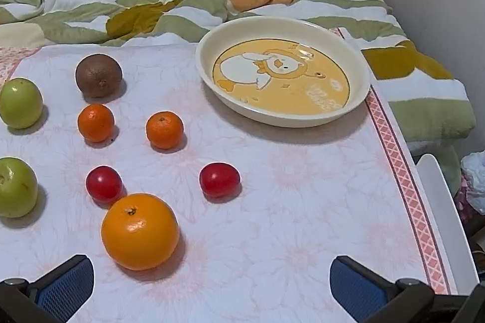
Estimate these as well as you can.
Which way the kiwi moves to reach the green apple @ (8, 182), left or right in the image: left.
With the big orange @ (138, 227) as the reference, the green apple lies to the left in the picture.
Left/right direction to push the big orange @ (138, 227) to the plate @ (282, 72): right.
